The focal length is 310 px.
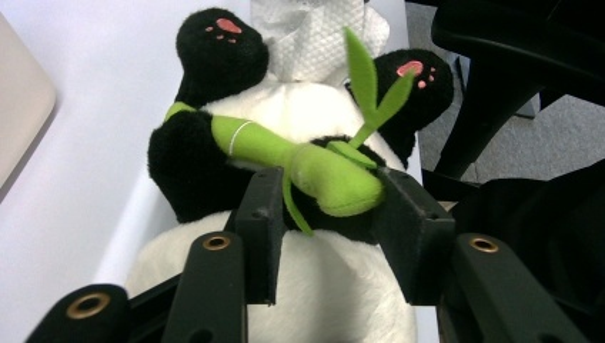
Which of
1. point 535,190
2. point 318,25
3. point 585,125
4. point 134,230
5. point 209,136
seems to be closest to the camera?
point 209,136

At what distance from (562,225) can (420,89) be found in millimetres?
247

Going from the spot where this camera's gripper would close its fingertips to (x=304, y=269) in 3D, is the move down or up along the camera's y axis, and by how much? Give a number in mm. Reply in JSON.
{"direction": "down", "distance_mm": 29}

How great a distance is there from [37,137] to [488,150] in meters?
1.269

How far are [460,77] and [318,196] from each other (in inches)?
57.31

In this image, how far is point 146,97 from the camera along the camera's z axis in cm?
27.9

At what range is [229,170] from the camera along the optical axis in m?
0.142

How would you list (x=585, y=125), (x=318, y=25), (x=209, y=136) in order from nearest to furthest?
(x=209, y=136) → (x=318, y=25) → (x=585, y=125)

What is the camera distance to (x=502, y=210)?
0.354 meters

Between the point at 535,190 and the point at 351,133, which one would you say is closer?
the point at 351,133

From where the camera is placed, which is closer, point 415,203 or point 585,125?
point 415,203

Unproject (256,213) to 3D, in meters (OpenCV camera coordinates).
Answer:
(-0.011, 0.010, 0.075)

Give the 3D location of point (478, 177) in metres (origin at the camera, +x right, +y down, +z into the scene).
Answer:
(0.616, 0.022, 1.079)

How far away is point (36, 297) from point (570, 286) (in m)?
0.401

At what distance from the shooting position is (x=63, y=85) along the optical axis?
275mm

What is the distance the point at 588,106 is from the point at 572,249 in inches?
57.52

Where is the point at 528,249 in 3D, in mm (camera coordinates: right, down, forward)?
(219, 75, 297)

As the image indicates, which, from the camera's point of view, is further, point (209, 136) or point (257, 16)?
point (257, 16)

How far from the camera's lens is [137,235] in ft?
0.729

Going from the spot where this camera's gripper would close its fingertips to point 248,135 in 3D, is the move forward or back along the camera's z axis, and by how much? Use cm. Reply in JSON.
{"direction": "forward", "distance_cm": 2.0}

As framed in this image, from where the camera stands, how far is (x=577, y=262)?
26.5 cm

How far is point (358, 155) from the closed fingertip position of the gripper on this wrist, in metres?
0.022

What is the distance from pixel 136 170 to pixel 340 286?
0.657 feet

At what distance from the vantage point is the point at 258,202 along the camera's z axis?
8.0 centimetres

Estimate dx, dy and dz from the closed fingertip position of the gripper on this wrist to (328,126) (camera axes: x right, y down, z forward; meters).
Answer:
(0.003, -0.029, 0.036)

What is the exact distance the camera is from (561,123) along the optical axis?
124.4 centimetres

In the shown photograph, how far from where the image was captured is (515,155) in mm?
1144
